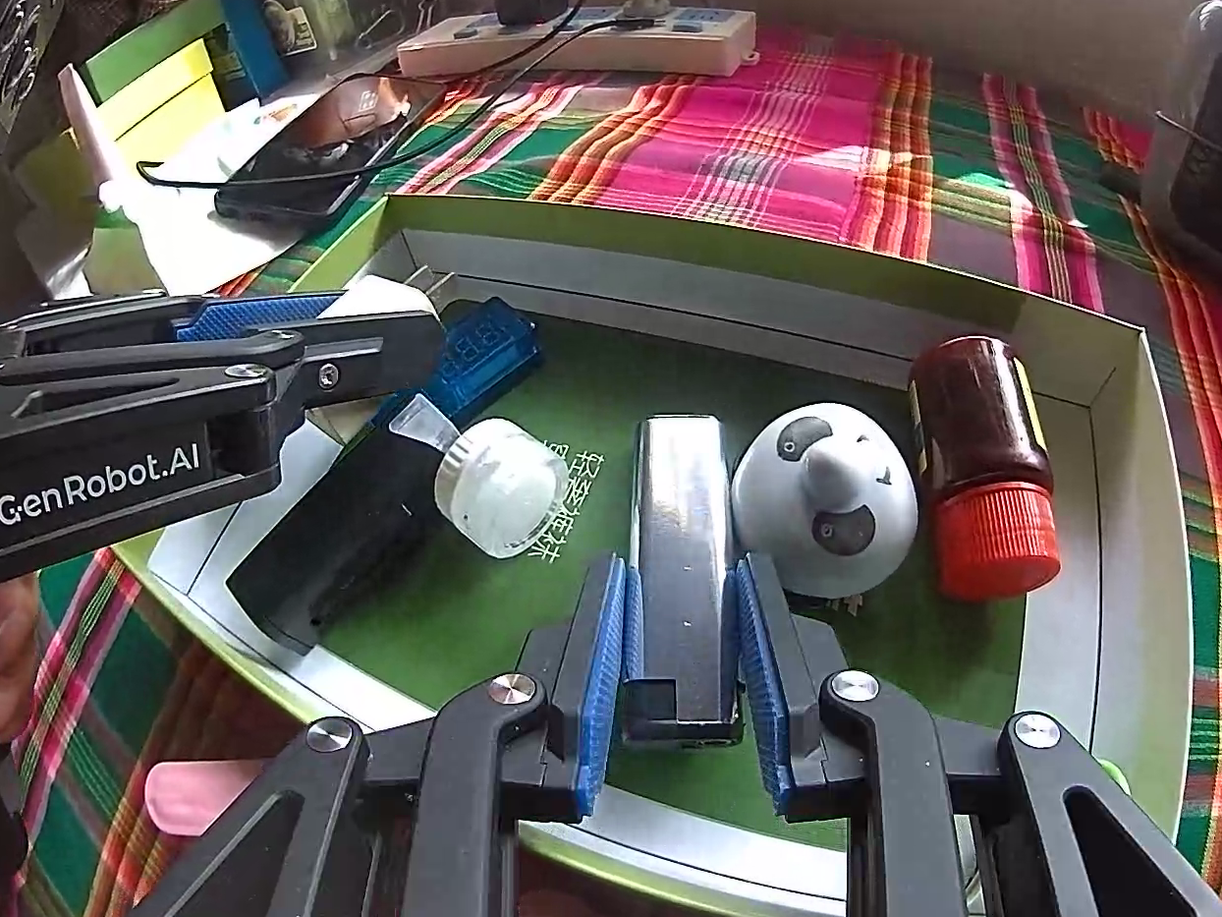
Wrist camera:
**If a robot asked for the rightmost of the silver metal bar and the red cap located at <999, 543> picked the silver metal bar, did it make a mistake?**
yes

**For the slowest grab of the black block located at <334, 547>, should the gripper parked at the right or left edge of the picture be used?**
right

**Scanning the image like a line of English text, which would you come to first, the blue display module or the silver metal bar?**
the blue display module

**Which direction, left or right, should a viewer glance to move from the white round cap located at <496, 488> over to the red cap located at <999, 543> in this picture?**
right

